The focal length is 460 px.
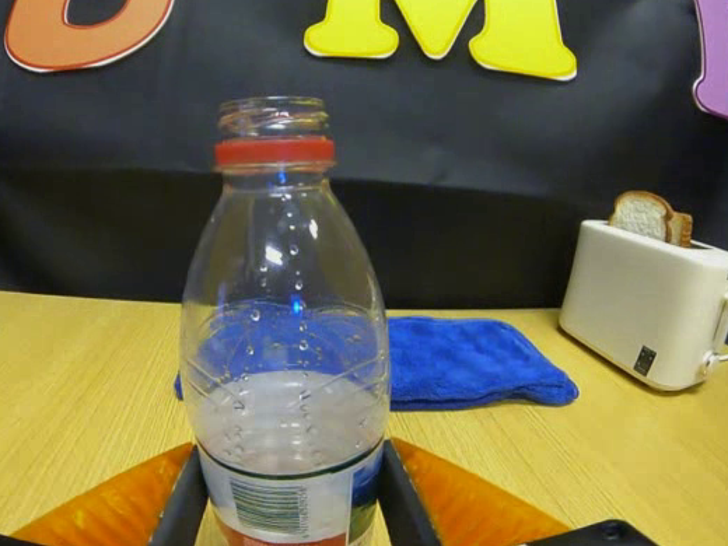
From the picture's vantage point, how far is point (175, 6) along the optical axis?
428 millimetres

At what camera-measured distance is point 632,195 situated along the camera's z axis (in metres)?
0.45

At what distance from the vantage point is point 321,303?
104 millimetres

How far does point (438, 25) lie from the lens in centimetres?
44.6

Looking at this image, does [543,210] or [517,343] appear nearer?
[517,343]

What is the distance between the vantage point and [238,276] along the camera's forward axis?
101 mm

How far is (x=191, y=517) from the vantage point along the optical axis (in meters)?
0.10

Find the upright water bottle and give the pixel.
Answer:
(286, 371)

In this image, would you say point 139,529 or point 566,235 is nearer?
point 139,529

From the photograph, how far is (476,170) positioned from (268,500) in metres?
0.47

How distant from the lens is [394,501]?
11.7 cm

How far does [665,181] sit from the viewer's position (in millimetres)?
540

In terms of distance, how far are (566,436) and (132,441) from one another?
1.050 feet

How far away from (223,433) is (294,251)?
0.185 ft

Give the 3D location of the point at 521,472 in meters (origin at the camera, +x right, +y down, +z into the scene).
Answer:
(0.112, 0.151, 0.263)

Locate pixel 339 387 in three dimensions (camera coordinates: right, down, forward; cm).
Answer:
(-0.5, 3.2, 10.7)

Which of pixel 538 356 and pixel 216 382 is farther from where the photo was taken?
pixel 538 356

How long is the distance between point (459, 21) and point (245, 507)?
0.56 m
